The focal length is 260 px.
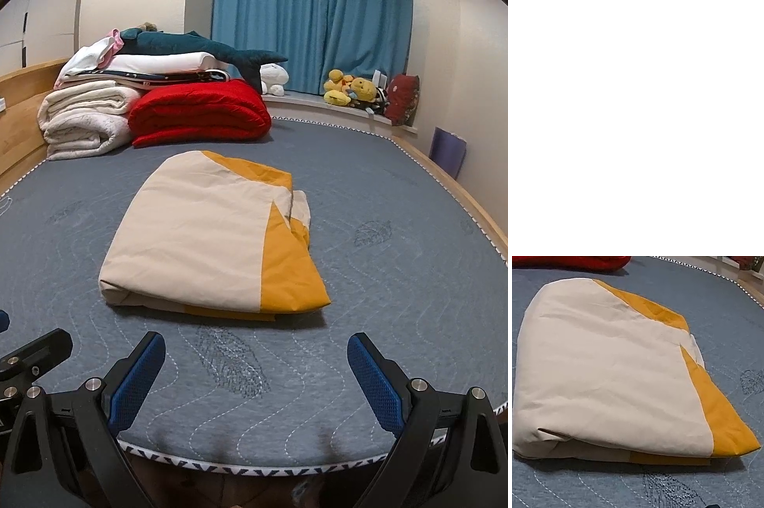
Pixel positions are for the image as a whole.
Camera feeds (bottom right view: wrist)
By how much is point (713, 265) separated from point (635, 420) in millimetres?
1408

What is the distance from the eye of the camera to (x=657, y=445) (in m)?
0.278

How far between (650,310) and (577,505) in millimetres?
387

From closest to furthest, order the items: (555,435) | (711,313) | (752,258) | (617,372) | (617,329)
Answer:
(555,435)
(617,372)
(617,329)
(711,313)
(752,258)

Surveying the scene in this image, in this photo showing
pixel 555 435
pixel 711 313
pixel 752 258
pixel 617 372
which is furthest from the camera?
pixel 752 258

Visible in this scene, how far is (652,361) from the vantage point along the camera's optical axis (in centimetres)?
37.1

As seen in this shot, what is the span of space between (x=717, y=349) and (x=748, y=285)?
1.023m

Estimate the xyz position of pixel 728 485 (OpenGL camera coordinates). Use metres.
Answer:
(0.130, -0.134, -0.321)

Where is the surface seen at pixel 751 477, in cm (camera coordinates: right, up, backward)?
(17.6, -13.3, -34.4)

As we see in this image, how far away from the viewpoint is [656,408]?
12.05 inches

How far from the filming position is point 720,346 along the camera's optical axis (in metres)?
0.664

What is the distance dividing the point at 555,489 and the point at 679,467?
159mm

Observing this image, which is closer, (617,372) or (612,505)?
(612,505)

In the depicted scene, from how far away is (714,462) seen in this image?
0.343 metres

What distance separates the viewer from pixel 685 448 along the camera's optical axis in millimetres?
286

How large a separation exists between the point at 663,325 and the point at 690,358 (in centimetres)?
9.2

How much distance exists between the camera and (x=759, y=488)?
0.335 meters

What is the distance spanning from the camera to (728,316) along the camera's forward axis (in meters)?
0.893

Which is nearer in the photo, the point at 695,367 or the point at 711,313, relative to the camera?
the point at 695,367

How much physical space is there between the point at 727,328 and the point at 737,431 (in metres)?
0.540

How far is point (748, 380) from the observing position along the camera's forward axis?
0.576m

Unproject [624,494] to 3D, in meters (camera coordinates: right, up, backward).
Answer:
(-0.013, -0.124, -0.269)
